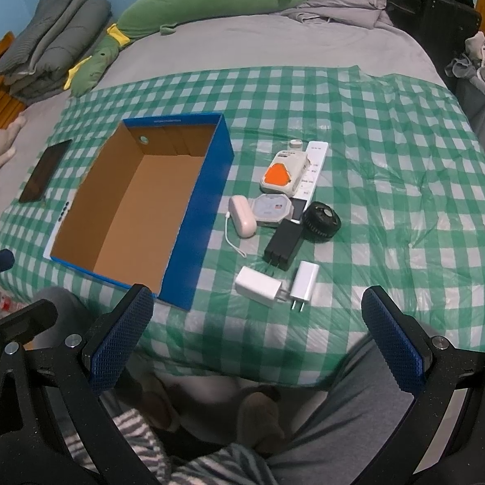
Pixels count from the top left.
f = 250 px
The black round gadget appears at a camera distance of 358 mm.
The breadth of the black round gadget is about 56 mm.
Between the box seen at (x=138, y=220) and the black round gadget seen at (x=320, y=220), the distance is 332 mm.
